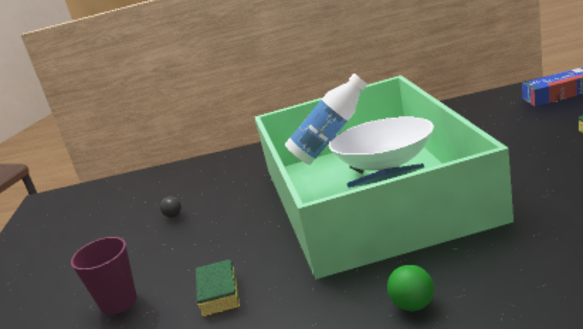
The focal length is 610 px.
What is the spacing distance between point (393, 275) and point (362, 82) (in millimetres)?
362

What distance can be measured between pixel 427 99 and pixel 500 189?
259mm

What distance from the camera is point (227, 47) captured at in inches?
65.26

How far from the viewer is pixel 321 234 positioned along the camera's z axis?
85.5cm

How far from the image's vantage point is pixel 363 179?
0.955m

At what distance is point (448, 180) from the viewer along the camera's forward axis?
2.831 feet

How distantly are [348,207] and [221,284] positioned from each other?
0.691 feet

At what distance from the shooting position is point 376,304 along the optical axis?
0.808 m

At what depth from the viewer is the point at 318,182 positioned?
1145mm

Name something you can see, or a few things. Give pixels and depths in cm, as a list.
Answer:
- bottle (325, 121): 100.9 cm
- ball (410, 288): 75.2 cm
- bowl (382, 141): 106.3 cm
- box (576, 82): 123.9 cm

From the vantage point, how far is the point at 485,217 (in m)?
0.900

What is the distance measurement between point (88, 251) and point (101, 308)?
8.9cm

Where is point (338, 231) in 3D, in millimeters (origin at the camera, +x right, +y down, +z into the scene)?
(65, 95, 859)

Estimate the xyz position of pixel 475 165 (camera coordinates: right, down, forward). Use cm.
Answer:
(25.2, 0.1, 86.2)

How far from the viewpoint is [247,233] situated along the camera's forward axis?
1.037 metres
